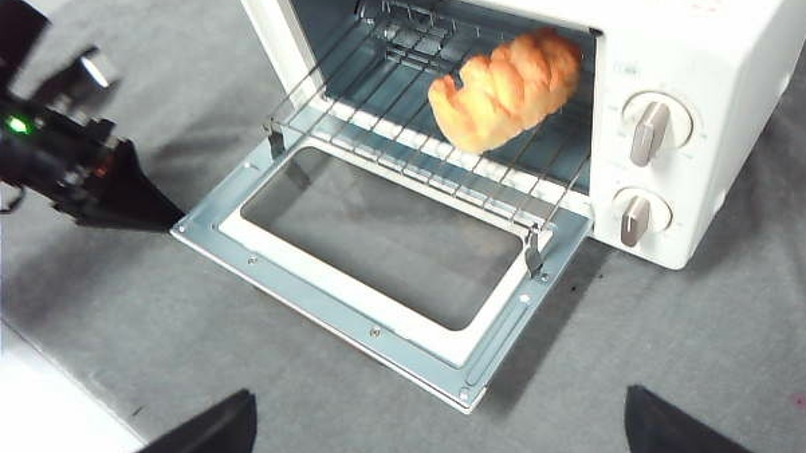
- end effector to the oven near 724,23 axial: 18.9 centimeters
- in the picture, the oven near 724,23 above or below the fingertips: above
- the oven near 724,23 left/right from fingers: right: 12.7 centimeters
